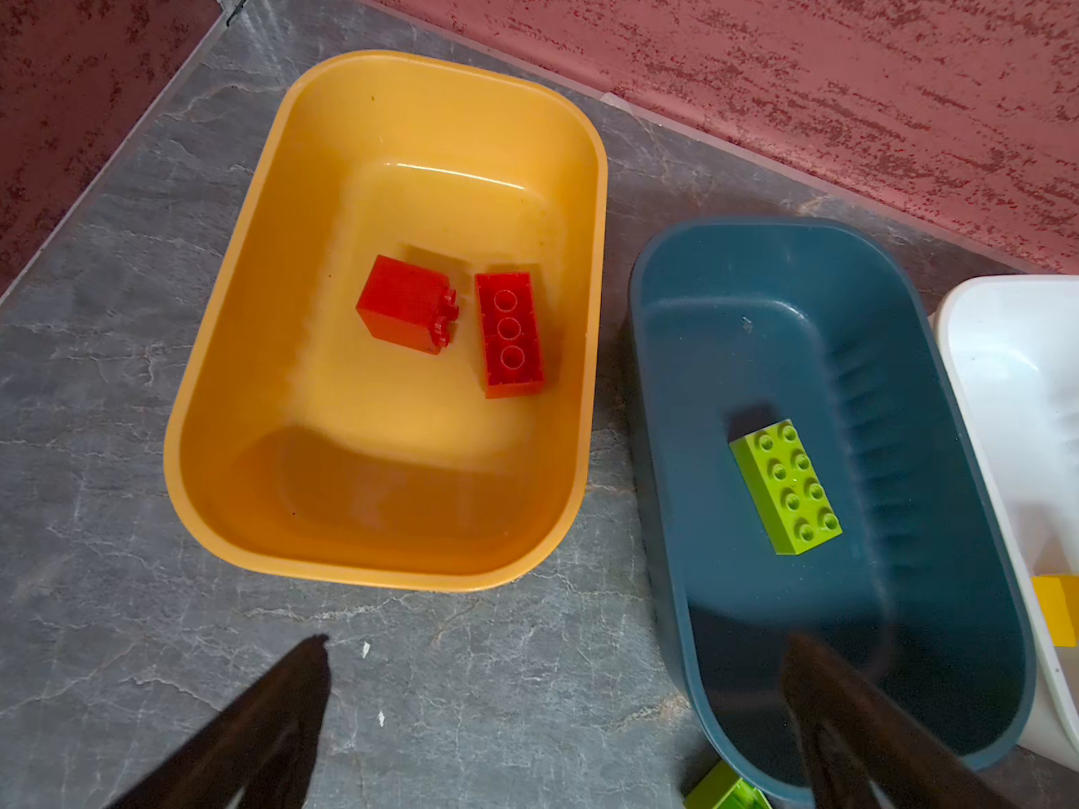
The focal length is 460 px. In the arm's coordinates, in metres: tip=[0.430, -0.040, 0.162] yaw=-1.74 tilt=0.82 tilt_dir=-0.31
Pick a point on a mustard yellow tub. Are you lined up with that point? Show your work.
Mustard yellow tub: at (346, 461)
Where the gripper would land, going straight down: (508, 609)
Error right in the picture ≈ -0.087 m
Error up in the picture ≈ 0.068 m
Picture right, in the arm's axes = (cos(yaw), sin(yaw)) = (cos(-1.74), sin(-1.74)) = (-0.168, -0.986)
Picture up, in the arm's axes = (-sin(yaw), cos(yaw)) = (0.986, -0.168)
Move = error right × picture right + error up × picture up = -0.087 × (-0.168, -0.986) + 0.068 × (0.986, -0.168) = (0.082, 0.074) m
Goal = tip + move = (0.430, -0.040) + (0.082, 0.074) = (0.512, 0.034) m
Distance to move = √(0.082² + 0.074²) = 0.110 m
Lined up (within 0.02 m)? 0.110 ≥ 0.02, so no
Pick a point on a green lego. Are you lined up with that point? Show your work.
Green lego: at (800, 521)
Where the gripper would land, going straight down: (508, 609)
Error right in the picture ≈ 0.155 m
Error up in the picture ≈ 0.039 m
Picture right, in the arm's axes = (cos(yaw), sin(yaw)) = (cos(-1.74), sin(-1.74)) = (-0.168, -0.986)
Picture up, in the arm's axes = (-sin(yaw), cos(yaw)) = (0.986, -0.168)
Move = error right × picture right + error up × picture up = 0.155 × (-0.168, -0.986) + 0.039 × (0.986, -0.168) = (0.012, -0.159) m
Goal = tip + move = (0.430, -0.040) + (0.012, -0.159) = (0.442, -0.199) m
Distance to move = √(0.012² + (-0.159)²) = 0.159 m
Lined up (within 0.02 m)? 0.159 ≥ 0.02, so no
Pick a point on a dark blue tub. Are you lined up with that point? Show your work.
Dark blue tub: at (777, 317)
Where the gripper would land, going straight down: (508, 609)
Error right in the picture ≈ 0.172 m
Error up in the picture ≈ 0.163 m
Picture right, in the arm's axes = (cos(yaw), sin(yaw)) = (cos(-1.74), sin(-1.74)) = (-0.168, -0.986)
Picture up, in the arm's axes = (-sin(yaw), cos(yaw)) = (0.986, -0.168)
Move = error right × picture right + error up × picture up = 0.172 × (-0.168, -0.986) + 0.163 × (0.986, -0.168) = (0.132, -0.197) m
Goal = tip + move = (0.430, -0.040) + (0.132, -0.197) = (0.562, -0.237) m
Distance to move = √(0.132² + (-0.197)²) = 0.237 m
Lined up (within 0.02 m)? 0.237 ≥ 0.02, so no
